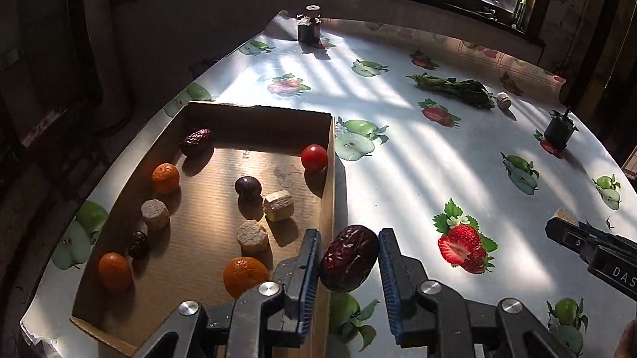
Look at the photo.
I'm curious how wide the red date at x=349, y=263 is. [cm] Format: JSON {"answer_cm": 2.1}
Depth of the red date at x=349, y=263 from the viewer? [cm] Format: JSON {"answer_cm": 10.5}
